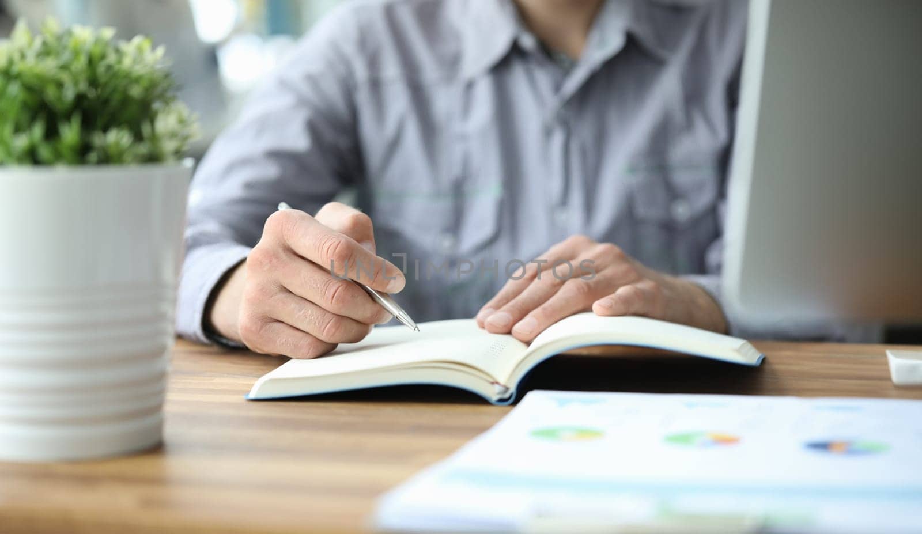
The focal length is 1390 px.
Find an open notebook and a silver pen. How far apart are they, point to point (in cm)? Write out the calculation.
Open notebook: at (479, 357), depth: about 71.6 cm
Silver pen: at (380, 296), depth: about 77.3 cm
Gap across the image: about 6.2 cm
Depth gap = 77.3 - 71.6 = 5.7 cm
Distance = sqrt(gap across the image^2 + depth gap^2) = sqrt(6.2^2 + 5.7^2) = 8.4 cm
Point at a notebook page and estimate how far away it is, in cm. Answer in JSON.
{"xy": [412, 351], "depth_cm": 72.3}
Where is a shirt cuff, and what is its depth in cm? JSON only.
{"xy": [203, 286], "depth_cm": 88.8}
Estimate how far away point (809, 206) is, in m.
0.722
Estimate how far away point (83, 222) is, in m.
0.595
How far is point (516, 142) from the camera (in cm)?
118.9
